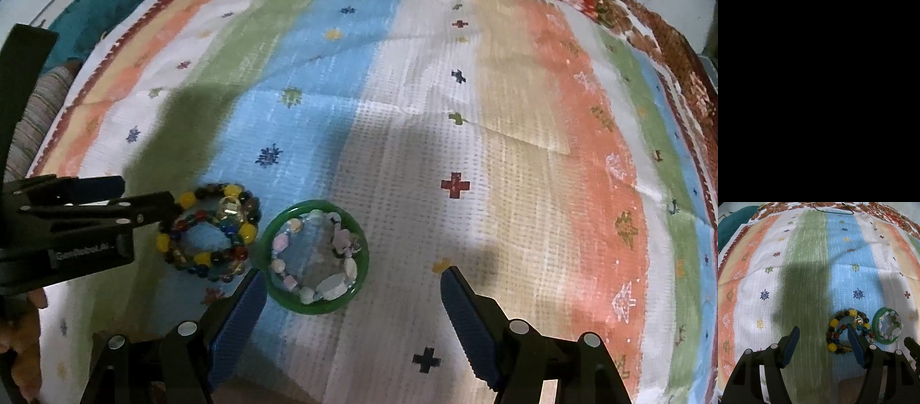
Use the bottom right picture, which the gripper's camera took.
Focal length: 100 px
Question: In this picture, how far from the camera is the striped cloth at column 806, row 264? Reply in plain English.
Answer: Depth: 19.1 centimetres.

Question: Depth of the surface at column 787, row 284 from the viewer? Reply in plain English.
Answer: Somewhere near 17.7 centimetres.

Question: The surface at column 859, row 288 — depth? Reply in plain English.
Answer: 17.4 centimetres from the camera.

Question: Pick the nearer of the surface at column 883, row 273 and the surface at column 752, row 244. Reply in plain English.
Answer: The surface at column 883, row 273.

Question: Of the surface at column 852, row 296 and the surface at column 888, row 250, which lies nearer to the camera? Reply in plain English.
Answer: The surface at column 852, row 296, I think.

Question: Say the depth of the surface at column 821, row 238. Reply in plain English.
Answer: I'd estimate 21.6 centimetres.

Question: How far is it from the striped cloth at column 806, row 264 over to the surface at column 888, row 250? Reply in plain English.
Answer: Approximately 25.3 centimetres.

